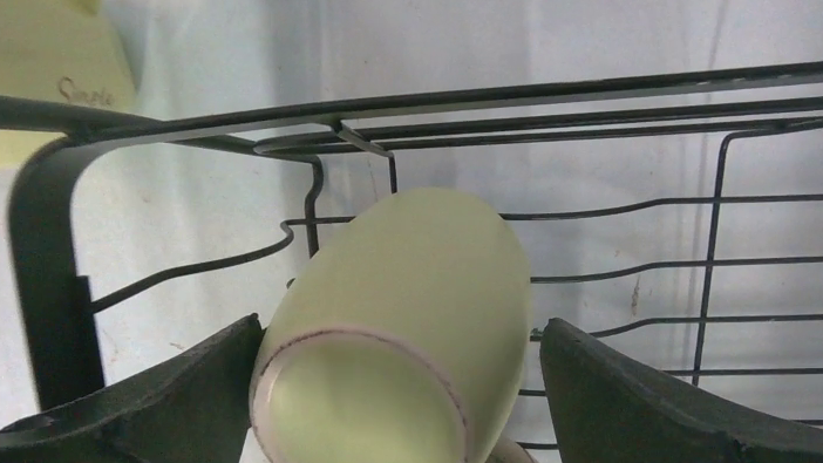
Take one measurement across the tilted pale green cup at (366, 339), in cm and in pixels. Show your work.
Actual size ≈ 6.6 cm
Opposite edges: (279, 304), (514, 398)
Size in the image = √((514 − 279)² + (398 − 304)²) = 253 px
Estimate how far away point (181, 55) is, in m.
0.227
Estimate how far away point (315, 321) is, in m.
0.114
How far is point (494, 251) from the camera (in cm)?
15.1
